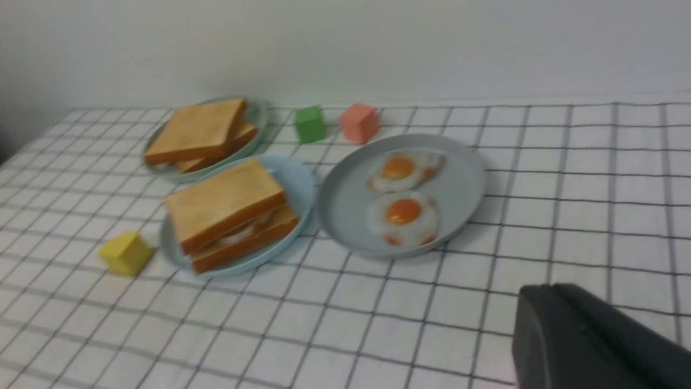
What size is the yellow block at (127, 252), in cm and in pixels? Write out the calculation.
Physical size ≈ 4.9 cm
Endpoints: (110, 270), (141, 239)
Apparent size = √((141 − 110)² + (270 − 239)²) = 44 px
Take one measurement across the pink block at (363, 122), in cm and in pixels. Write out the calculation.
Physical size ≈ 4.8 cm
Endpoints: (342, 129), (377, 118)
Apparent size = √((377 − 342)² + (129 − 118)²) = 37 px
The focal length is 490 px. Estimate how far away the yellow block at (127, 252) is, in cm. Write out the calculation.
Depth = focal length × physical size / apparent size = 490 × 4.9 / 44 = 54.6 cm
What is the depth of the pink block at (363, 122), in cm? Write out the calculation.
Depth = focal length × physical size / apparent size = 490 × 4.8 / 37 = 63.6 cm
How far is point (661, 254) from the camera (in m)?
0.421
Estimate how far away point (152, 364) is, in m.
0.467
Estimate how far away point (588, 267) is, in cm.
42.9
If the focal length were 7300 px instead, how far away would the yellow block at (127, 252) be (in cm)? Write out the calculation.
Depth = focal length × physical size / apparent size = 7300 × 4.9 / 44 = 813.0 cm
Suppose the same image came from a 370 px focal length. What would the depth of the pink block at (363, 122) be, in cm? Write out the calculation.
Depth = focal length × physical size / apparent size = 370 × 4.8 / 37 = 48.0 cm
